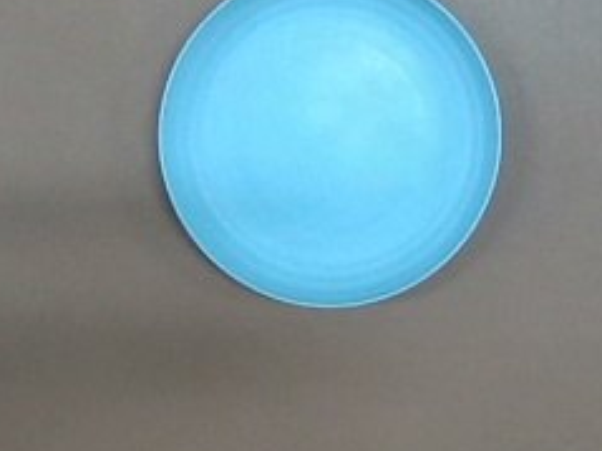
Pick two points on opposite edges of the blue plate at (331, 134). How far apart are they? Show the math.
True size ≈ 20.4 cm
Opposite edges: (157, 137), (502, 137)
Size in pixels = 502 − 157 = 345 px
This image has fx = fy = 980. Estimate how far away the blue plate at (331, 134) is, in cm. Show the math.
Distance from the camera = focal length × true size / size in pixels = 980 × 20.4 / 345 = 57.9 cm
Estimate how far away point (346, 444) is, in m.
0.611
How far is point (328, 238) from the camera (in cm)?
59.5
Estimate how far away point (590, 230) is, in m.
0.590
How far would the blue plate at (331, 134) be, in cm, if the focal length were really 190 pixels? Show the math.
Distance from the camera = focal length × true size / size in pixels = 190 × 20.4 / 345 = 11.2 cm
